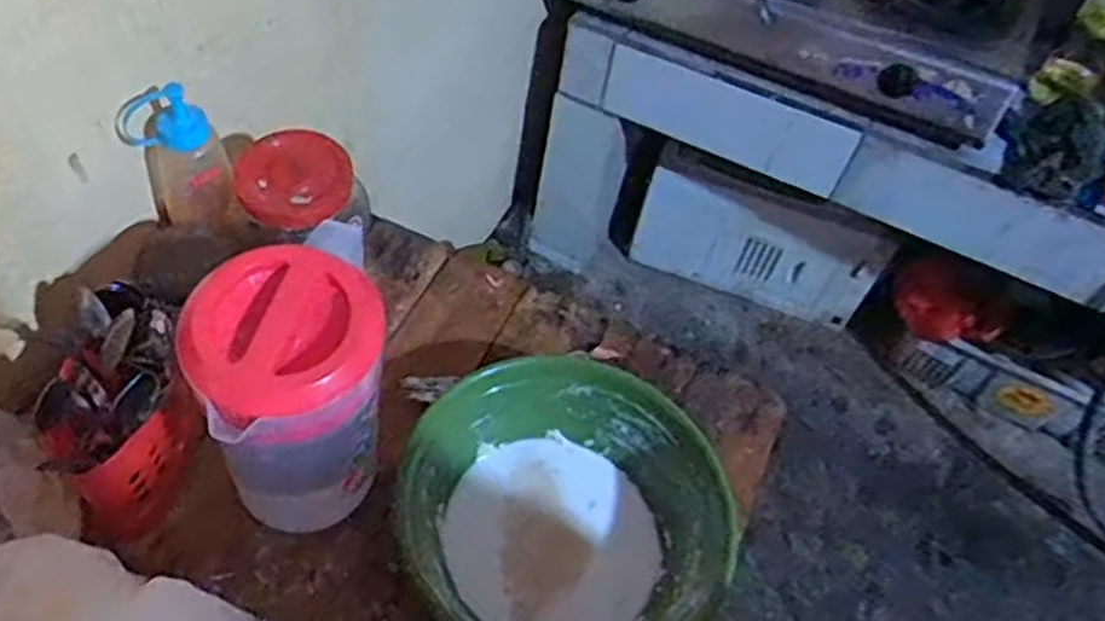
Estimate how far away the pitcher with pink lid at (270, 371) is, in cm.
62.5
